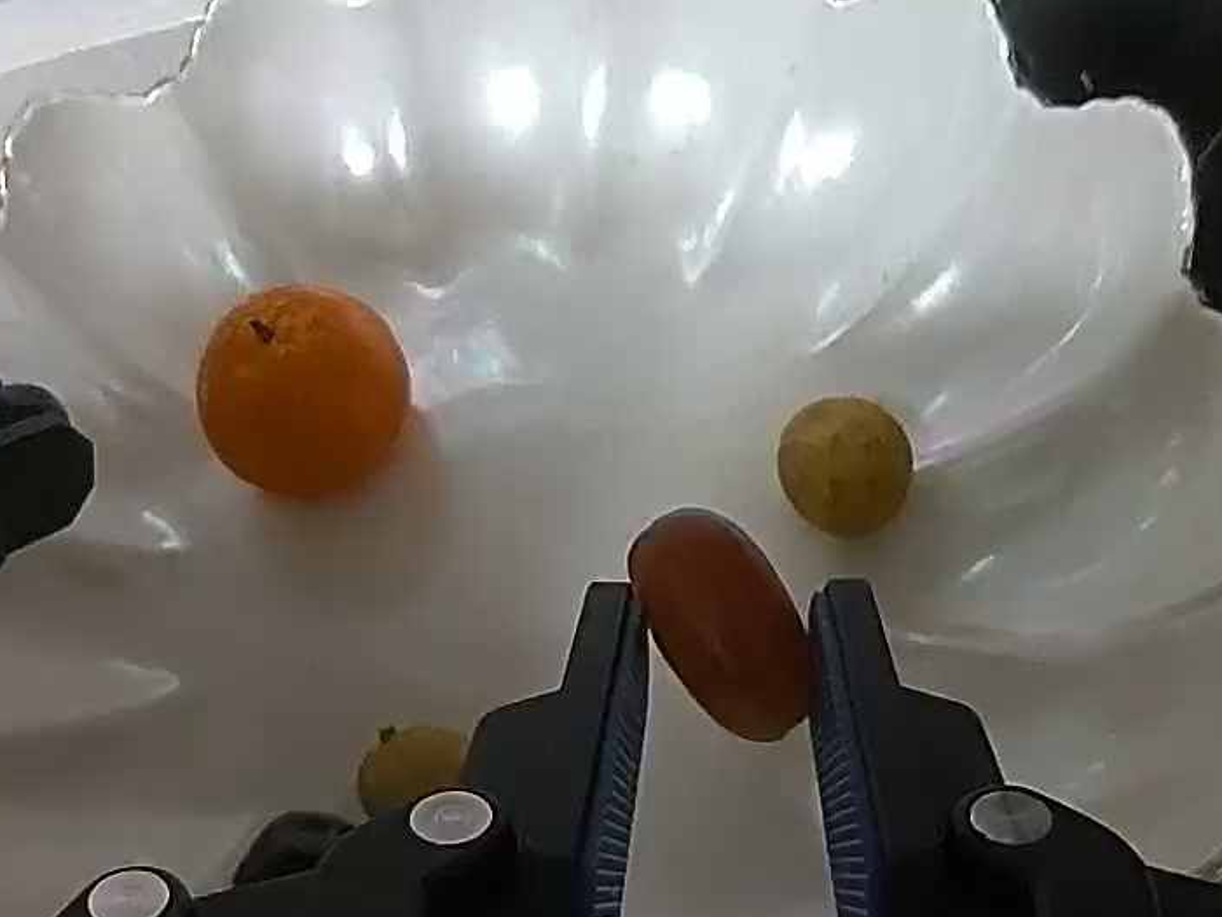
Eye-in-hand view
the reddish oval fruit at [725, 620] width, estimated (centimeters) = 1.6
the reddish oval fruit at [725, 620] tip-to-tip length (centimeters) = 3.0
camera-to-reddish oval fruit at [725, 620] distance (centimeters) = 11.8
